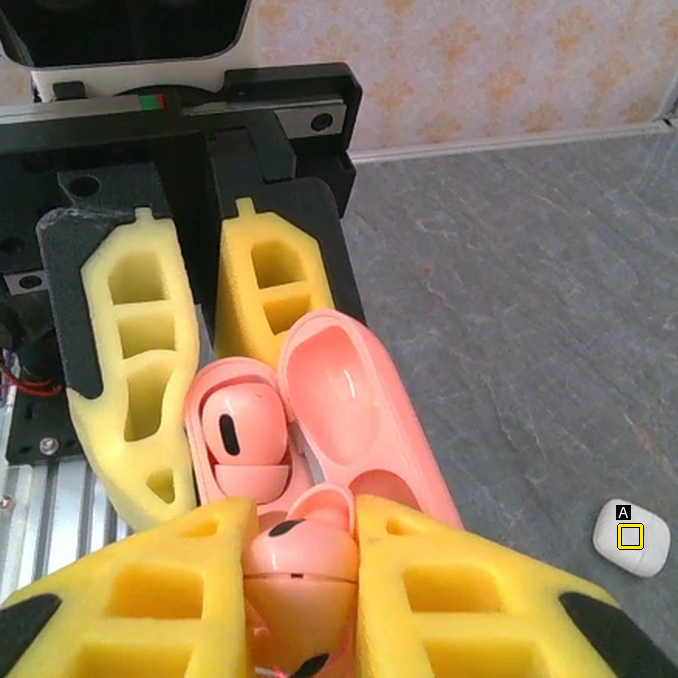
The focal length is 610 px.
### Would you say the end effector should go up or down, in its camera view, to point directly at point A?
down

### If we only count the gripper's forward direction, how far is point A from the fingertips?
about 22.8 centimeters

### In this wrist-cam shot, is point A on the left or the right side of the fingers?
right

